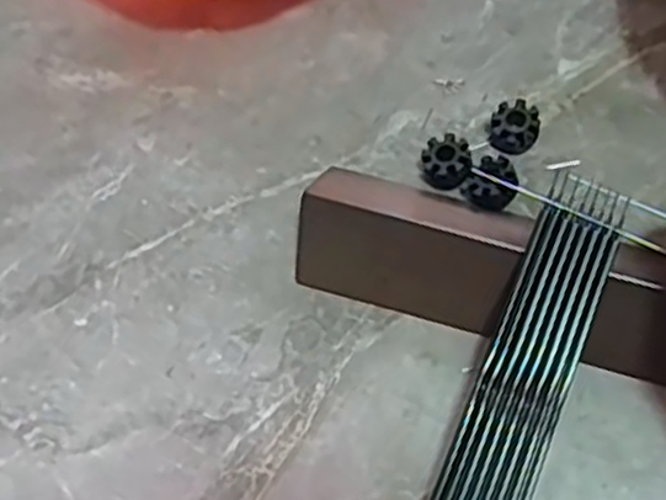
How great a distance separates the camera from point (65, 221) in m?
0.359

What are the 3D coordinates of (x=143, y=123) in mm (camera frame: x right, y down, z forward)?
(-75, -50, 373)

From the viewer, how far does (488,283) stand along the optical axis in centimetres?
31.7

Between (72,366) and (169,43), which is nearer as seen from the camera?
(72,366)

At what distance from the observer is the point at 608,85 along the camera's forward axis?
354 mm

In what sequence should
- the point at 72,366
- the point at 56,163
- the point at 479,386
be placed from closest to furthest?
1. the point at 479,386
2. the point at 72,366
3. the point at 56,163

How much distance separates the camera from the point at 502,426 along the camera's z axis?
284 mm

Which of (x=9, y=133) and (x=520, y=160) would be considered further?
(x=9, y=133)

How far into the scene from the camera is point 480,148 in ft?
1.130

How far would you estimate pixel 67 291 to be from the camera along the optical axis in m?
0.349

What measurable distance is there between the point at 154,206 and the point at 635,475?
210 mm

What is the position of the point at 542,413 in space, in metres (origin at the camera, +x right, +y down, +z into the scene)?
(0.071, 0.055, 0.283)

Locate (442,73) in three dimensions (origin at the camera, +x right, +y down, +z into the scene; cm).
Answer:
(4.6, -7.2, 36.6)

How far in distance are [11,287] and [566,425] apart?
21.8cm

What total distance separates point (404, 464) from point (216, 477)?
6.7 centimetres

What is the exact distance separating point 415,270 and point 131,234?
0.113m

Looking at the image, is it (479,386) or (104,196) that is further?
(104,196)

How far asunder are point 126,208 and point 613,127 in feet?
0.644

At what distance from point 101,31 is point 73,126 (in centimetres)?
4.8

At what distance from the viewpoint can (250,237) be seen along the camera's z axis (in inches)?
13.64

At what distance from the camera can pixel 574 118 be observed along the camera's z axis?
1.148 ft

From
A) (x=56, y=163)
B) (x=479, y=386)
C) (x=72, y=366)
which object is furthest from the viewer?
(x=56, y=163)

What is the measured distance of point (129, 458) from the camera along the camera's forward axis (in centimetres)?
31.9
